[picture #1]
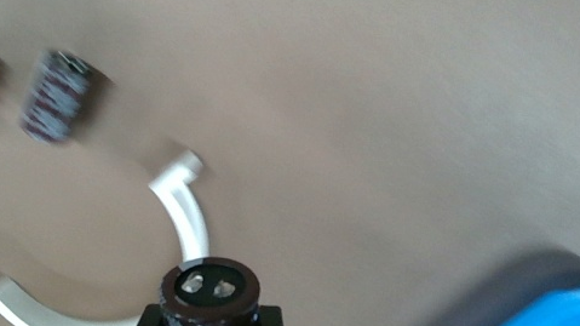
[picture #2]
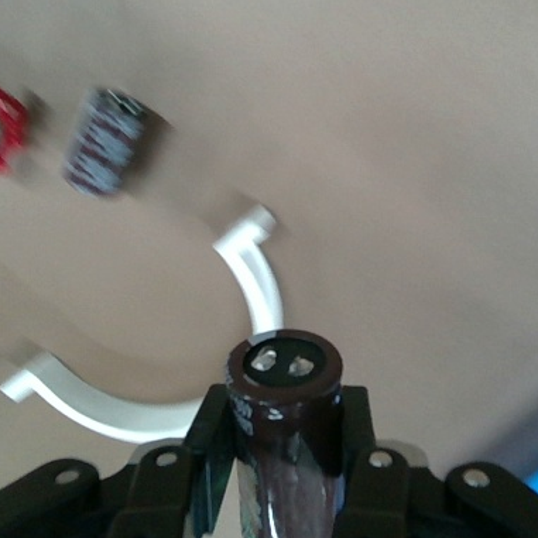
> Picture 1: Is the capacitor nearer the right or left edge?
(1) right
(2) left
2
